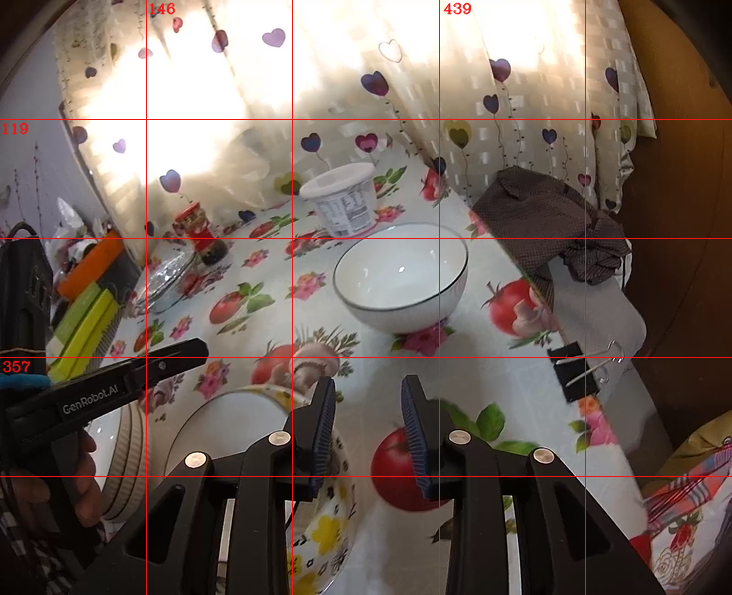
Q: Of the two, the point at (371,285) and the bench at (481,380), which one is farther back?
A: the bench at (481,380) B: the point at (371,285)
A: B
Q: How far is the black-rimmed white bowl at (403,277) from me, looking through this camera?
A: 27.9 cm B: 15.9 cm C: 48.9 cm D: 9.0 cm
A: A
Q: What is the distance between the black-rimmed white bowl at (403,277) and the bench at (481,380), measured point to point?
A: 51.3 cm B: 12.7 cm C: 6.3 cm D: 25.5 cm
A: B
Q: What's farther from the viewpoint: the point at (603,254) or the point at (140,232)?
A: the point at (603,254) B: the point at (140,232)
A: B
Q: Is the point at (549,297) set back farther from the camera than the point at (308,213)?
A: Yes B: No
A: B
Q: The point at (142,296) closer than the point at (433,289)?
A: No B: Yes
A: A
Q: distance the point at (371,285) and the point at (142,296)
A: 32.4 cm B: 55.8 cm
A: B
